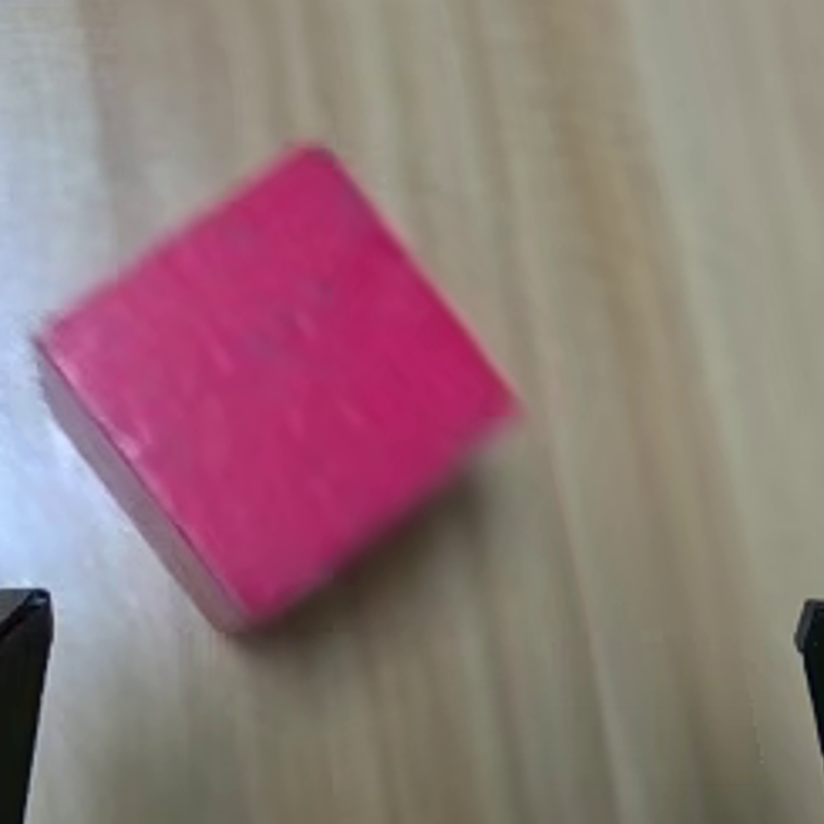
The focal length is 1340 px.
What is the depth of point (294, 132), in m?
0.19
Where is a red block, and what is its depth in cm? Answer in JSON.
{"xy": [270, 385], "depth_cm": 14.6}
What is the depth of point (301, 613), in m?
0.18
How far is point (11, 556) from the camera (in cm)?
17.6
